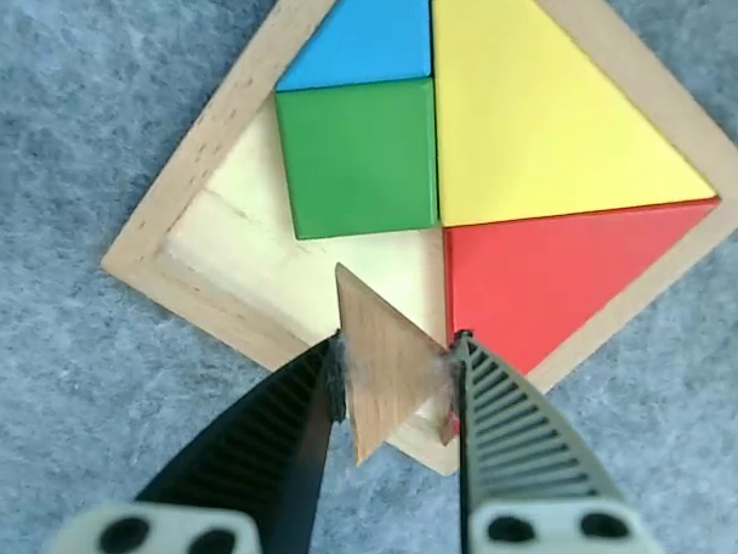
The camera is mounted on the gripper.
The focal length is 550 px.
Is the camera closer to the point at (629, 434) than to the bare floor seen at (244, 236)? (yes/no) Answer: No.
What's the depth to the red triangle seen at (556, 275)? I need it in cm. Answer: Somewhere near 14.4cm.
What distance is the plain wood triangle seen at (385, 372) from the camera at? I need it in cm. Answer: Maybe 12.0cm.
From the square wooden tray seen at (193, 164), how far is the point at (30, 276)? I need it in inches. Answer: Straight line: 2.3in.
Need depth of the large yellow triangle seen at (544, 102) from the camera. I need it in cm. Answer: Depth: 12.4cm.
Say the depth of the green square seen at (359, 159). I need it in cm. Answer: Around 12.8cm.
